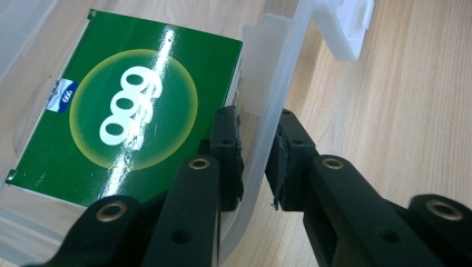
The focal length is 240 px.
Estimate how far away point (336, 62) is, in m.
0.193
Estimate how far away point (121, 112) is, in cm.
10.4
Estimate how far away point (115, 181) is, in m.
0.097
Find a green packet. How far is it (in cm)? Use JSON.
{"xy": [146, 83], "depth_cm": 10.7}
